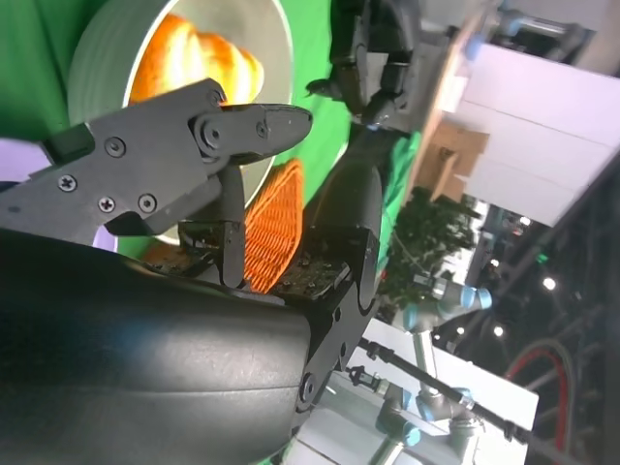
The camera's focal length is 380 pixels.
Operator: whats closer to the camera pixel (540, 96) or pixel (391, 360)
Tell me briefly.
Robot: Going with pixel (391, 360).
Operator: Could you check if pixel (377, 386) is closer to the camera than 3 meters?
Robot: Yep.
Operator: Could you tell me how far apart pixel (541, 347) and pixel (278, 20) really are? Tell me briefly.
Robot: About 5.09 meters.
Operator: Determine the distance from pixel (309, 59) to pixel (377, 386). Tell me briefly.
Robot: About 1.26 meters.
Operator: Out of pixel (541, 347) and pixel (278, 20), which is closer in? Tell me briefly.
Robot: Pixel (278, 20), by the look of it.
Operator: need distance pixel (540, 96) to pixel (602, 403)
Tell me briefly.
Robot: Roughly 2.69 meters.
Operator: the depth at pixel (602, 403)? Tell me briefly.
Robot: Maybe 3.15 meters.
